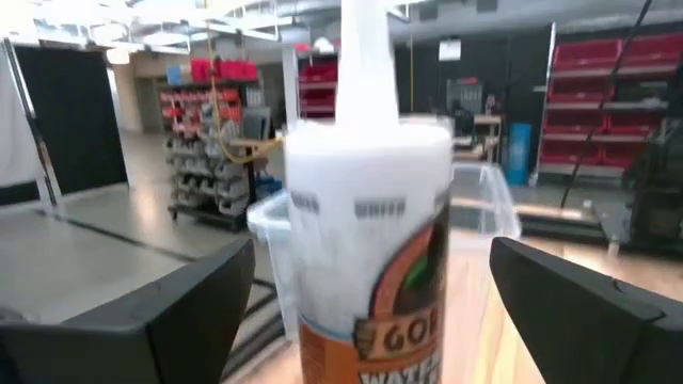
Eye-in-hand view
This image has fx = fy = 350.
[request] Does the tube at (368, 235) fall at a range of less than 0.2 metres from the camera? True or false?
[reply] true
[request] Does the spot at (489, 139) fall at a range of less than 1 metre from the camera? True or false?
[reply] false
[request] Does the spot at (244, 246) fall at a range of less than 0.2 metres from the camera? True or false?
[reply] true
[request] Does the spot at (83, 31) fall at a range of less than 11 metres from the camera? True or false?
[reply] true
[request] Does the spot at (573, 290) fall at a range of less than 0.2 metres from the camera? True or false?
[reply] true
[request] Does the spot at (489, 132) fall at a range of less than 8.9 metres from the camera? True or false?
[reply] true
